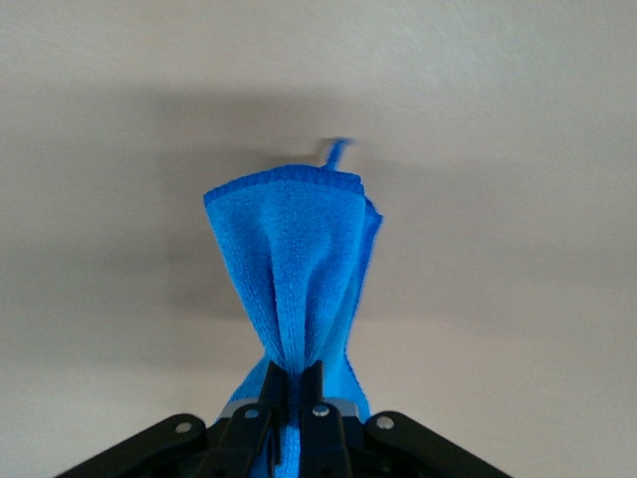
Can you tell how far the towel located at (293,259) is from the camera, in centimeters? roughly 15.3 cm
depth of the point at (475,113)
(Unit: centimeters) roughly 27.4 cm
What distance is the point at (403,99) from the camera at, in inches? roughly 10.7 in
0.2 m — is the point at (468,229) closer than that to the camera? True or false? false
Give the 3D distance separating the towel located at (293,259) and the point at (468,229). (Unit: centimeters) roughly 20.2 cm
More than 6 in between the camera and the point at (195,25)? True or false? true
